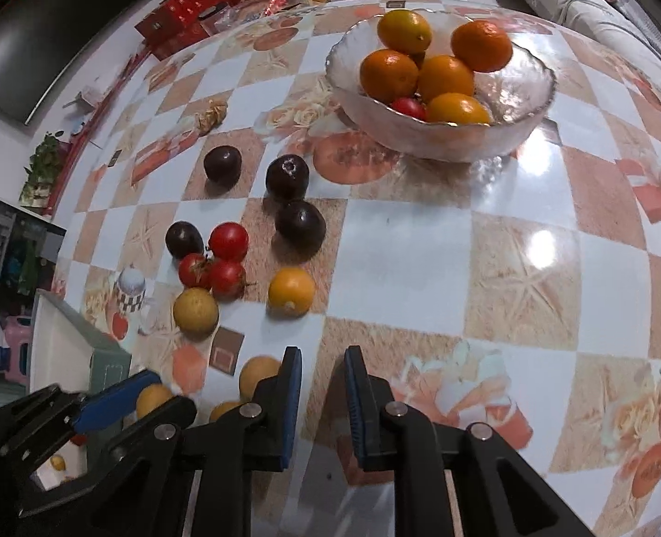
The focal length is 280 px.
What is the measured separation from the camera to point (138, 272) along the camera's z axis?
18.9 cm

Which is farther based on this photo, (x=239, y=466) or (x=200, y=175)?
(x=200, y=175)

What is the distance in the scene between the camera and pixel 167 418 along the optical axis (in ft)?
0.326

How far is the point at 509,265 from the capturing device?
0.119 metres

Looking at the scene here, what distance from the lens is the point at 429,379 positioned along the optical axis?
0.380 feet

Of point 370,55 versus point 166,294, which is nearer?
point 370,55

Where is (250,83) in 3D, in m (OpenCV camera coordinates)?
(-0.073, -0.174, 0.216)

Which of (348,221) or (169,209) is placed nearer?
(348,221)

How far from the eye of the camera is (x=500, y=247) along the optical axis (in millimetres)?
123

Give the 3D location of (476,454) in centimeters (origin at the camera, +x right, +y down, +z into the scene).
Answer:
(3.9, 4.8, 5.5)

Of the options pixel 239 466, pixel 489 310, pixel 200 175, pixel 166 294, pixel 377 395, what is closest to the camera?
pixel 239 466

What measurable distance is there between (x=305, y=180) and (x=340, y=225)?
0.103 feet

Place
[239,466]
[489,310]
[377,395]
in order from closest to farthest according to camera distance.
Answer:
[239,466], [377,395], [489,310]

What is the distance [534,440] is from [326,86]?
0.860 feet

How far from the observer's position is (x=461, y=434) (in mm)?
67

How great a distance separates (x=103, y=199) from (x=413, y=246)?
13.13 inches

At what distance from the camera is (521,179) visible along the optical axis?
5.03 inches

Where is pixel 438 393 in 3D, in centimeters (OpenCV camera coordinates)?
(5.0, 5.6, 11.3)

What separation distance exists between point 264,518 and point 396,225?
0.181 metres

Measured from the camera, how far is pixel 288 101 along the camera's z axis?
7.54 inches

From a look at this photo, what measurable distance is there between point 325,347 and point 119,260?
20.3 cm

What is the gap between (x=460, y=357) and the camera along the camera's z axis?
0.115 metres

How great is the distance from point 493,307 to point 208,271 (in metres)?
0.150
